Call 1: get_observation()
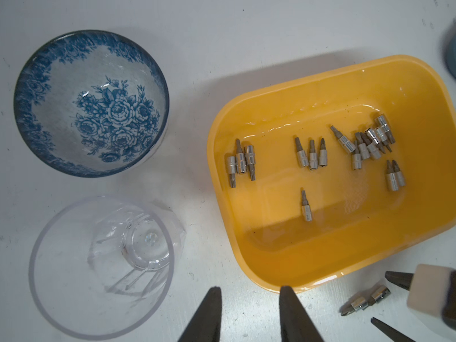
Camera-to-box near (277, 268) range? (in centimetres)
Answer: 18.6 cm.
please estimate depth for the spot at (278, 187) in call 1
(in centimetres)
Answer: 22.9 cm.
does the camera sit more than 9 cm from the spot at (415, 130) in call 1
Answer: Yes.
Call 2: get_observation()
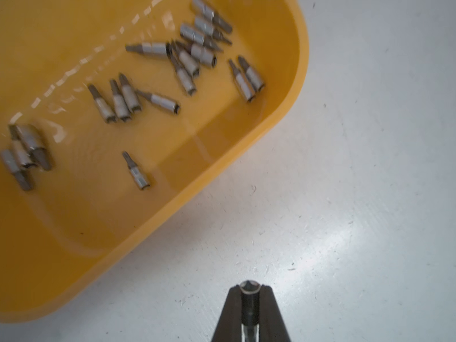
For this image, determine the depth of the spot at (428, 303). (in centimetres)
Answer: 16.0 cm.
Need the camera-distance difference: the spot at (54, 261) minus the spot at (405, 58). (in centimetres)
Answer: -2.9 cm.
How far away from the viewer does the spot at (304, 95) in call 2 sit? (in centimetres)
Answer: 17.3 cm.
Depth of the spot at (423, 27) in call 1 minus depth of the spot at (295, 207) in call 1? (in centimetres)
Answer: 5.4 cm.
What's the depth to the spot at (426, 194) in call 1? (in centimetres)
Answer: 21.6 cm.
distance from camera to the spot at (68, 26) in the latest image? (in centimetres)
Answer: 15.4 cm.
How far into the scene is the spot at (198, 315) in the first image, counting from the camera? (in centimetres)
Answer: 7.0 cm.
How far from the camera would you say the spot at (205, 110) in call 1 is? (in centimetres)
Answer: 23.3 cm.
